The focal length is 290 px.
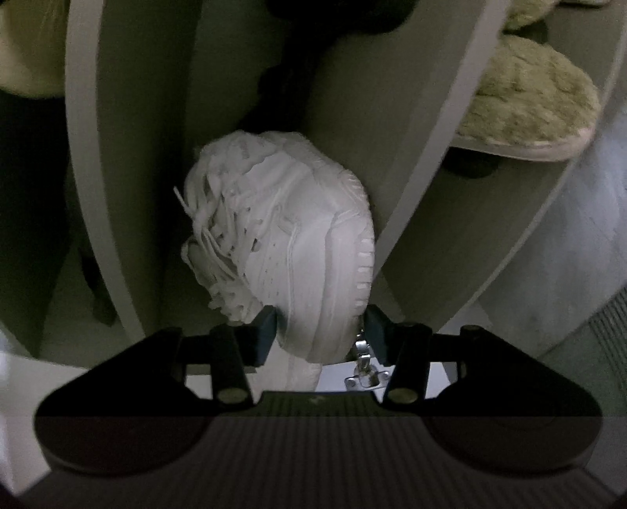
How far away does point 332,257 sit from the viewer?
0.123 m

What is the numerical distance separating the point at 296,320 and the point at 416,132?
0.102 metres

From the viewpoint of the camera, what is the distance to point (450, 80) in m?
0.096

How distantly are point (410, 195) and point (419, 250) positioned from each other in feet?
0.698

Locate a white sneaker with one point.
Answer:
[290, 235]

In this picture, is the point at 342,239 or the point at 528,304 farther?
the point at 528,304

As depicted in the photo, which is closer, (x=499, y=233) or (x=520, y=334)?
(x=499, y=233)

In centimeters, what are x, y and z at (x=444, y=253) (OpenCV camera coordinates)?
(13.7, 0.3, 29.9)

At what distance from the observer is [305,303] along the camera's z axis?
0.128 metres

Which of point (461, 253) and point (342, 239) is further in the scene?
point (461, 253)

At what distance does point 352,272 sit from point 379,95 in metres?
0.100

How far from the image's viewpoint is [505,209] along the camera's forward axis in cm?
22.6

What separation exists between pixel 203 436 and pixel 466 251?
11.38 inches

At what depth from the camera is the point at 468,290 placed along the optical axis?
271mm

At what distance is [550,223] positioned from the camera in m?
0.330

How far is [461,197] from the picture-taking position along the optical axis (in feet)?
0.903

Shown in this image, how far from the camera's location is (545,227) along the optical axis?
0.339m

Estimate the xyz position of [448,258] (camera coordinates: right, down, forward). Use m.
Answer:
(0.139, 0.008, 0.294)
